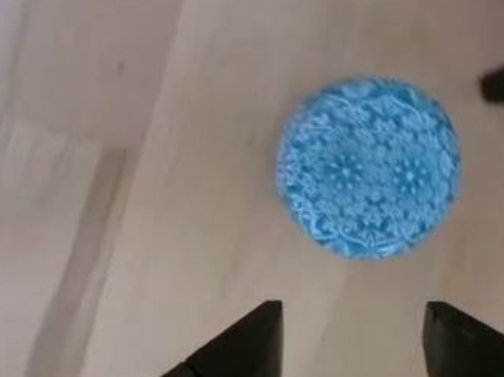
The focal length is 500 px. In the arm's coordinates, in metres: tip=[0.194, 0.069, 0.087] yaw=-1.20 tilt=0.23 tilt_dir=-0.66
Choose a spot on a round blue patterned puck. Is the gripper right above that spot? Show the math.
Round blue patterned puck: at (368, 155)
Spot straight below the gripper: (283, 227)
Offset right in the picture ≈ 0.023 m
Offset up in the picture ≈ 0.032 m
Picture right, in the arm's axes = (cos(yaw), sin(yaw)) = (cos(-1.20), sin(-1.20)) = (0.362, -0.932)
Picture up, in the arm's axes = (-sin(yaw), cos(yaw)) = (0.932, 0.362)
Move = offset right · picture right + offset up · picture up = 0.023 · (0.362, -0.932) + 0.032 · (0.932, 0.362) = (0.038, -0.010) m
Goal = tip + move = (0.194, 0.069) + (0.038, -0.010) = (0.232, 0.059) m
Length of the move = √(0.038² + (-0.010)²) = 0.039 m
Lined up (within 0.02 m)? 0.039 ≥ 0.02, so no
